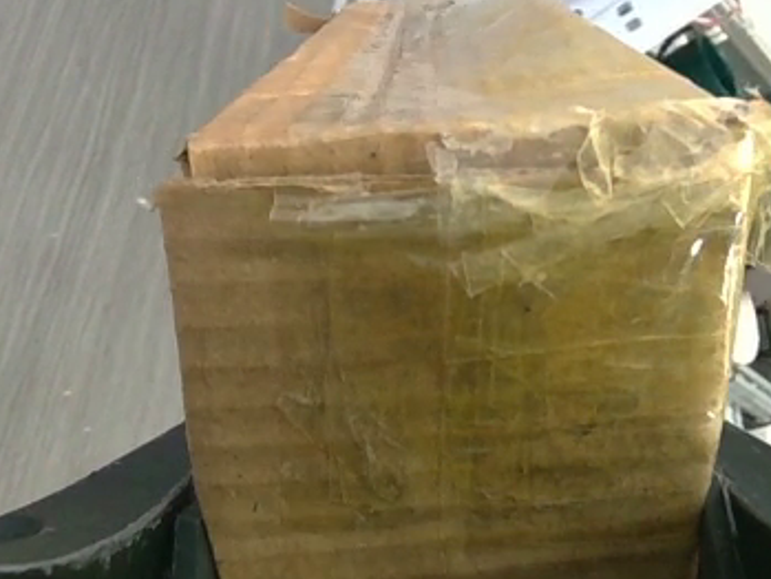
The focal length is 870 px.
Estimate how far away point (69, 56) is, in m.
0.449
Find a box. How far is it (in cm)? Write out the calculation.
Pixel: (460, 237)
Edges: (184, 377), (725, 377)
Span in the image = 725 − 184 = 541 px
Actual span ≈ 5.0 cm
Distance from the camera = focal length × actual span / span in the image = 870 × 5.0 / 541 = 8.0 cm
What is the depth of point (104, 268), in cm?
42.3
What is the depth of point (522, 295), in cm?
7.7
